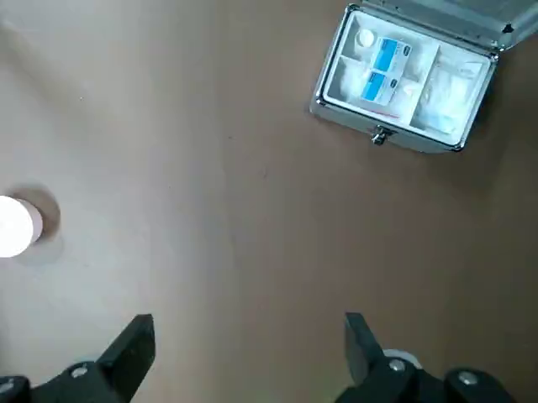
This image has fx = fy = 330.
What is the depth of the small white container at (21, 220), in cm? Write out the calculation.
Real size ≈ 10.2 cm
Edge pixels: (21, 200), (21, 253)
Size in the image = 253 − 200 = 53 px
Distance = focal length × real size / size in the image = 330 × 10.2 / 53 = 63.5 cm
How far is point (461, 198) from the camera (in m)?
0.64
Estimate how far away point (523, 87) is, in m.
0.61
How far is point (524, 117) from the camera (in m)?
0.62
